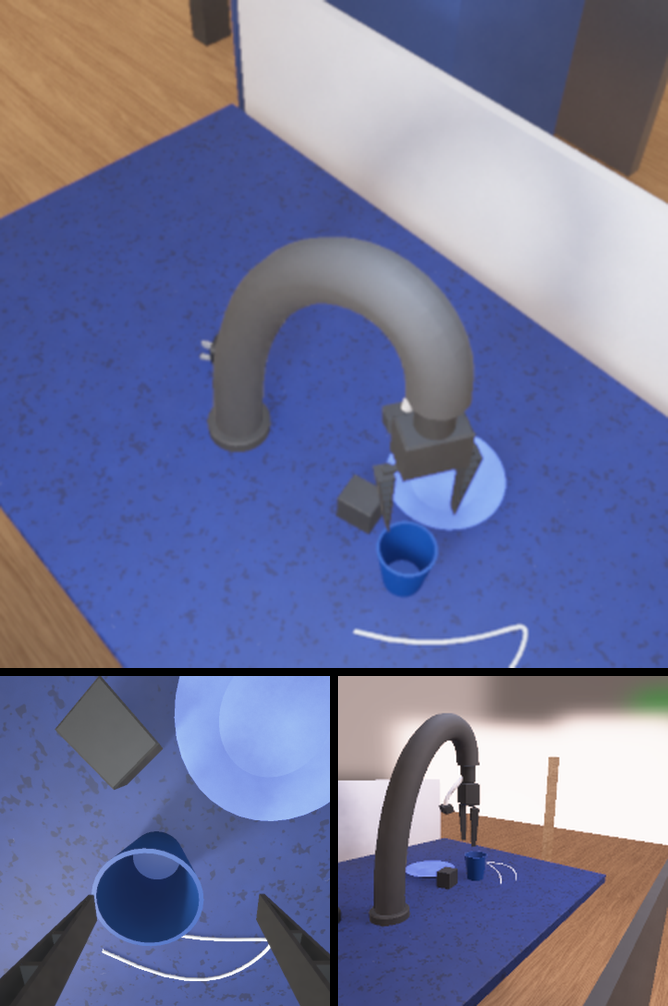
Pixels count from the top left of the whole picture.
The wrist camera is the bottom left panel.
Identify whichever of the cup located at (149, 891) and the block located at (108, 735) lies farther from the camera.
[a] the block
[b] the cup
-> b
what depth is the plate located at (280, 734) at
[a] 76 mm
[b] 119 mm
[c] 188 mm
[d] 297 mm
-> c
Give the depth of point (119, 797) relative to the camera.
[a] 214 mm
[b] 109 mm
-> a
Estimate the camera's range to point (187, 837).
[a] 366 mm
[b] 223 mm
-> b
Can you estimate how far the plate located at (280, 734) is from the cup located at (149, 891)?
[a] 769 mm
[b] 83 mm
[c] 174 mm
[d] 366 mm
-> c
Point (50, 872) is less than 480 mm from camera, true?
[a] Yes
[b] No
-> a
